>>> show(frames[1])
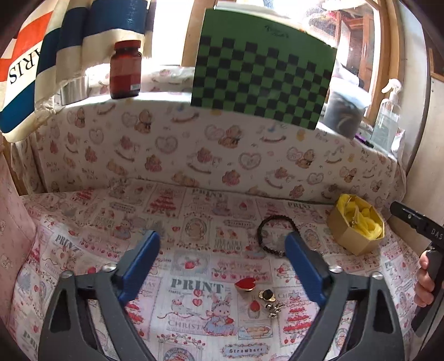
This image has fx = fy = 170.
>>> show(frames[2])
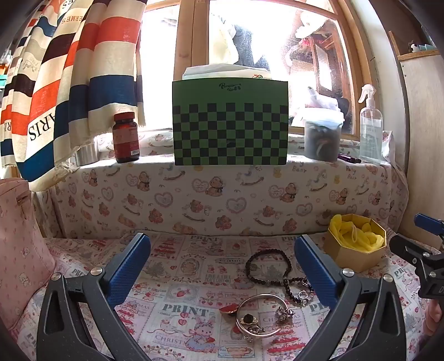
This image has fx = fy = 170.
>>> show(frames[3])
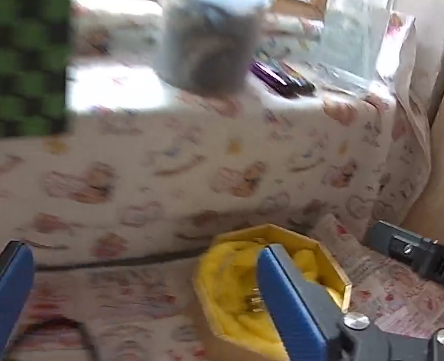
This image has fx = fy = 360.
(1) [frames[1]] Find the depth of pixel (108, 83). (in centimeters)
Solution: 25.8 cm.
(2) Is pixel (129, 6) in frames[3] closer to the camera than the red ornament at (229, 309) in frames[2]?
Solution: No.
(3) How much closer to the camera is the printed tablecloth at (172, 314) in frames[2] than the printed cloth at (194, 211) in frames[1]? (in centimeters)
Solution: 9.8 cm.
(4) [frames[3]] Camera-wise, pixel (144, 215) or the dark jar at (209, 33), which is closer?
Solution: The dark jar at (209, 33).
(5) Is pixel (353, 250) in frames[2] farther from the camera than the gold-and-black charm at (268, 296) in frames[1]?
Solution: Yes.
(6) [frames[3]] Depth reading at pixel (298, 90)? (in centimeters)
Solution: 30.2 cm.
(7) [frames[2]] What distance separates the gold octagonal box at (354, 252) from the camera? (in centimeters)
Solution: 17.9 cm.
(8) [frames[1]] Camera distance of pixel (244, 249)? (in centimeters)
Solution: 20.2 cm.
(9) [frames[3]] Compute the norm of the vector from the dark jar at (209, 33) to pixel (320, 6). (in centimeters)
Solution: 27.4 cm.
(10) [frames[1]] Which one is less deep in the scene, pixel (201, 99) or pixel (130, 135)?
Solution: Pixel (201, 99).
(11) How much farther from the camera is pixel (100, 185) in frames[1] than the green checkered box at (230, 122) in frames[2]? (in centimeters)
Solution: 5.4 cm.
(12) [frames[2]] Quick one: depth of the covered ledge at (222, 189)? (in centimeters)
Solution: 29.1 cm.
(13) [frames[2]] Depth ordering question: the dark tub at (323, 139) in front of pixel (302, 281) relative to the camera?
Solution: No.
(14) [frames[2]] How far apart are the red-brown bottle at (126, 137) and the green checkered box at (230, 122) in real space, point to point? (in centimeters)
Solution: 20.9 cm.
